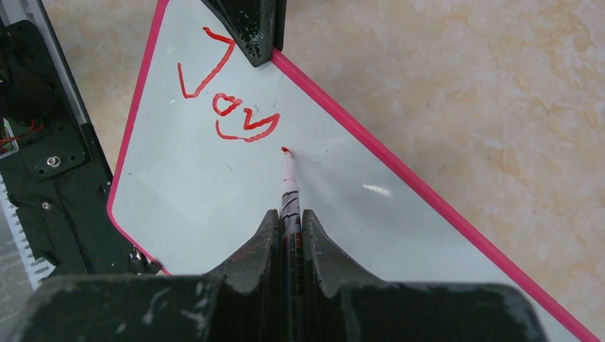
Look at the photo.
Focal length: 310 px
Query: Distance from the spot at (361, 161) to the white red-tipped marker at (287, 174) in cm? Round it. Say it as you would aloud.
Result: four centimetres
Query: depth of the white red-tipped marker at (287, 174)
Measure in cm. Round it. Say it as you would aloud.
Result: sixteen centimetres
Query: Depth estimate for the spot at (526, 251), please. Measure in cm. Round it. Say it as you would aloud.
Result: thirty-seven centimetres
